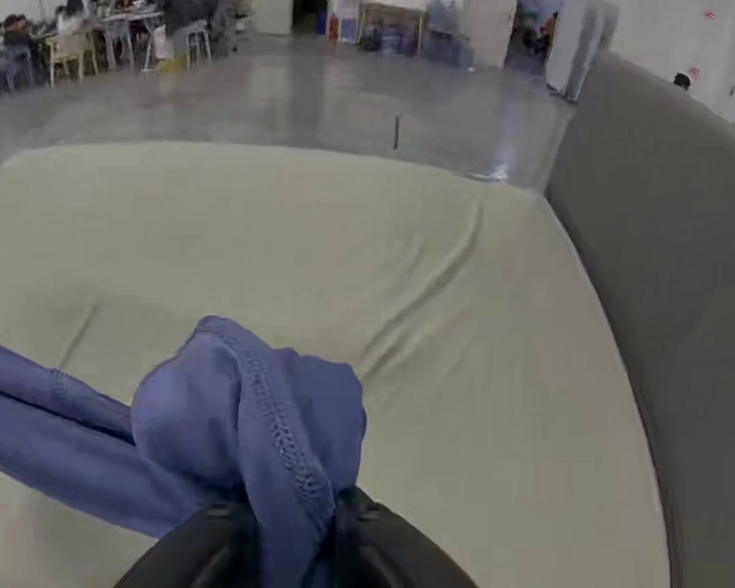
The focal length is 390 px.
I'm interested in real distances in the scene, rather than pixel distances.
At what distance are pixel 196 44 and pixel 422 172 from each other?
14.577 feet

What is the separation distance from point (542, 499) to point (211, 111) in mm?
3160

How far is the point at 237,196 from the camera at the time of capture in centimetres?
91.0

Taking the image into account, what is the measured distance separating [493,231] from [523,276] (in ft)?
0.54

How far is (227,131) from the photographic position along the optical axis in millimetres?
2398

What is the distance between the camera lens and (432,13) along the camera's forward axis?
5.02m

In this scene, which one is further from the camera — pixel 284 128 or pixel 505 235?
pixel 284 128

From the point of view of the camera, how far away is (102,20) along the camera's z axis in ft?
11.42

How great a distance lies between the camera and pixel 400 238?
871 millimetres

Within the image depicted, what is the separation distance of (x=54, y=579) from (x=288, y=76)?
430.0 centimetres

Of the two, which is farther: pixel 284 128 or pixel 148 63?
pixel 148 63

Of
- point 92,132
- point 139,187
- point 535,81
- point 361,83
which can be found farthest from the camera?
point 535,81

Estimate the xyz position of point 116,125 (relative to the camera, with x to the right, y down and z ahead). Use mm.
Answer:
(-1893, -1400, 2441)

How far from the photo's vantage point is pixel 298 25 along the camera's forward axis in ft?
19.62

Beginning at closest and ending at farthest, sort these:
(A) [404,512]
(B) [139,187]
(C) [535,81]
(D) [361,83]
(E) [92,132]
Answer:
1. (A) [404,512]
2. (B) [139,187]
3. (E) [92,132]
4. (D) [361,83]
5. (C) [535,81]

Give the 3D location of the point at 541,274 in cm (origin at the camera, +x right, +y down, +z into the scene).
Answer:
(41.4, -5.0, 87.2)

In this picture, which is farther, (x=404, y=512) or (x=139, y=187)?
(x=139, y=187)

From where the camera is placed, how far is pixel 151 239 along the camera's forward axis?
756 millimetres

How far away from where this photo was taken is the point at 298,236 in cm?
82.2

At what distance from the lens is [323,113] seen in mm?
2829

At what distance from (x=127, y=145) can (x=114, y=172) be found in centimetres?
21.4

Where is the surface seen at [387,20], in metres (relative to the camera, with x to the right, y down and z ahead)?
(0.495, -4.263, 5.165)

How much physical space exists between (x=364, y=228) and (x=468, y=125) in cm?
281.0
